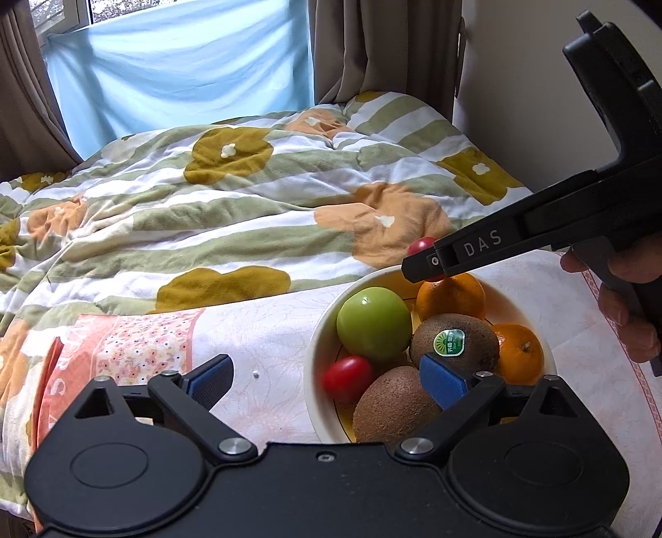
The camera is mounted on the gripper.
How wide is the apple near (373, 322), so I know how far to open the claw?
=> roughly 54 millimeters
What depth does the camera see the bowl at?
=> roughly 193 millimeters
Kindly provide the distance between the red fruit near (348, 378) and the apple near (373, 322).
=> roughly 42 millimeters
